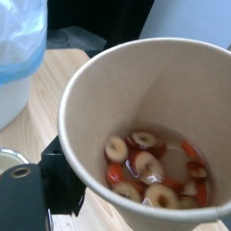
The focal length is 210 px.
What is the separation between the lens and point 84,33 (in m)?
1.856

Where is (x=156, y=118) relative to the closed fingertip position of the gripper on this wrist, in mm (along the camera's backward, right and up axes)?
(-28, 5, 4)

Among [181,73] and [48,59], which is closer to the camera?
[181,73]

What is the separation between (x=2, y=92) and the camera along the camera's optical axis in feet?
1.140

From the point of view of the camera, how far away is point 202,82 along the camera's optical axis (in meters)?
0.099

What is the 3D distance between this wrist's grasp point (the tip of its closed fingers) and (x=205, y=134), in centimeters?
3.1

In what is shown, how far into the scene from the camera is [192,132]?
12.8 centimetres

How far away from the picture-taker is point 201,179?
0.362 ft

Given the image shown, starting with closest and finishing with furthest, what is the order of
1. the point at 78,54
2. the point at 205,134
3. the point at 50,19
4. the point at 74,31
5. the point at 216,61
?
1. the point at 216,61
2. the point at 205,134
3. the point at 78,54
4. the point at 50,19
5. the point at 74,31

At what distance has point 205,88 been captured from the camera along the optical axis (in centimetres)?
10.0

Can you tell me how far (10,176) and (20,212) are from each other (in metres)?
0.017

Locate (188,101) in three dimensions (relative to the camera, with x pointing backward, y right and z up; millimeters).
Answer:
(-116, 42, 8)

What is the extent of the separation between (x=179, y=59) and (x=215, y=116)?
3.4cm

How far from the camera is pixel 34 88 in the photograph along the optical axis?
20.12 inches

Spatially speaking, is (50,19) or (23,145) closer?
(23,145)

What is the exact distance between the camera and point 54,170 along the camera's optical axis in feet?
0.245

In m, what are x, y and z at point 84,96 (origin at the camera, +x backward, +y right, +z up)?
(-0.089, -0.013, 0.008)

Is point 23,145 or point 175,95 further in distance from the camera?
point 23,145

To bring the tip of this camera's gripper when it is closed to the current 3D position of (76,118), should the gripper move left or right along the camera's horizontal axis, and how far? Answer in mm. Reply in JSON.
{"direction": "left", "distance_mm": 38}

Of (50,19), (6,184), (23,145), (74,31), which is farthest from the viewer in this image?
(74,31)

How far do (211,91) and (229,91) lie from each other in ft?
0.036

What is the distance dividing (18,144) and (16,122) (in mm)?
53

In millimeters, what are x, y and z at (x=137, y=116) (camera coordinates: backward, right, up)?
(-135, 14, 0)

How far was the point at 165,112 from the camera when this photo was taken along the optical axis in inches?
5.20

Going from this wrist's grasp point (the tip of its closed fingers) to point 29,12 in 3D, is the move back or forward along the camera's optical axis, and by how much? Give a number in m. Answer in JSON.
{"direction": "forward", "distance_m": 0.183}

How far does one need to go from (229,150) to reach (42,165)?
0.079 metres

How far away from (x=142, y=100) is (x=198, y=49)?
0.153 feet
